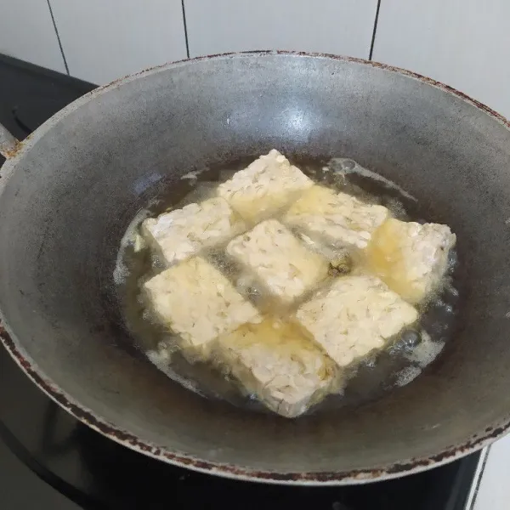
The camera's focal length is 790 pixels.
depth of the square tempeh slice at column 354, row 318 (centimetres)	46.2
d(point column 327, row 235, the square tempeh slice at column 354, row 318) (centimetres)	6.8
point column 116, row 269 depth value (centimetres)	49.3
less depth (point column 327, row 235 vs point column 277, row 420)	point column 277, row 420
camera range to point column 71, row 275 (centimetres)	45.8
